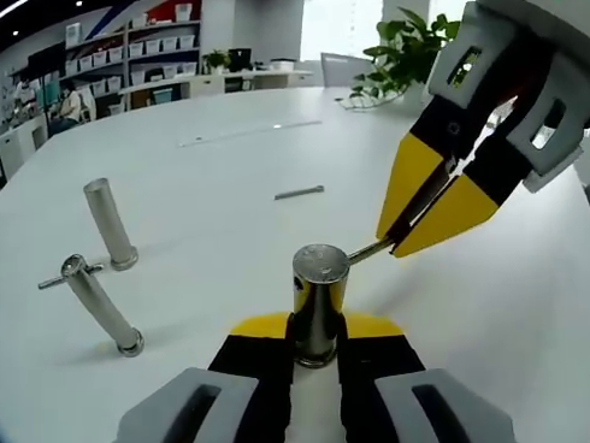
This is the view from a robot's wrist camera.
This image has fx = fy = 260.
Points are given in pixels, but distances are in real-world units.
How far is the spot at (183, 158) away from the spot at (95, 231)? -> Around 177 millimeters
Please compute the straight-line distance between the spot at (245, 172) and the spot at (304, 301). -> Around 228 millimeters
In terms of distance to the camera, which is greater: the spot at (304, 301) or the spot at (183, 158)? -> The spot at (183, 158)
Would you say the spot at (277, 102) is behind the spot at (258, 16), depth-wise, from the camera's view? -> Nope
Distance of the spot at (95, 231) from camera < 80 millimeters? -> Nope
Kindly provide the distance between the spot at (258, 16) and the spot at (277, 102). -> Around 5401 millimeters
